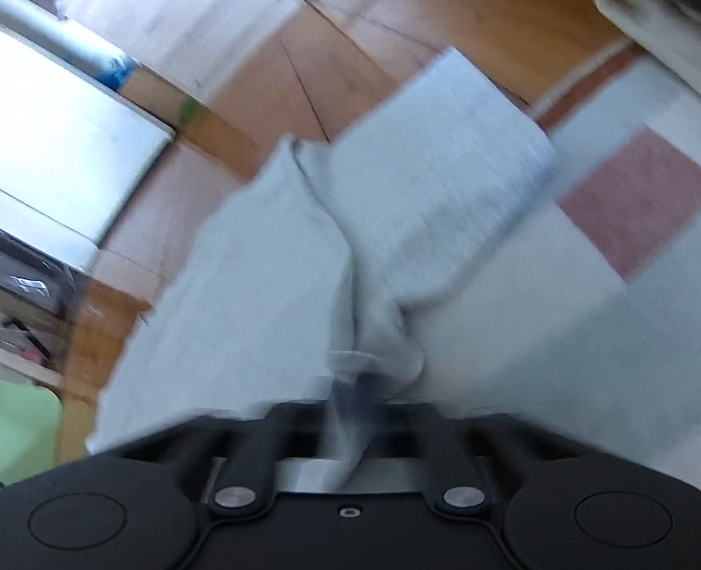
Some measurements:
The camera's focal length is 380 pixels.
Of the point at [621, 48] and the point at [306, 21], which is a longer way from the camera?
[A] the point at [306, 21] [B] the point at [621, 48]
A
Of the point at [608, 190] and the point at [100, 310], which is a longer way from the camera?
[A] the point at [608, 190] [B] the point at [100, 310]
B
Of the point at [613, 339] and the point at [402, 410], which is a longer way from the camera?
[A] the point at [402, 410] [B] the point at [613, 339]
B
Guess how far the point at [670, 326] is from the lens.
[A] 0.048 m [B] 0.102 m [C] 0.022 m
B
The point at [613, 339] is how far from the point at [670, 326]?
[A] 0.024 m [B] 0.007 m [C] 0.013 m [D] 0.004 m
A
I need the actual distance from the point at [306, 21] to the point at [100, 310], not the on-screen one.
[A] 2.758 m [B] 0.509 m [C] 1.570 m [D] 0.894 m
D
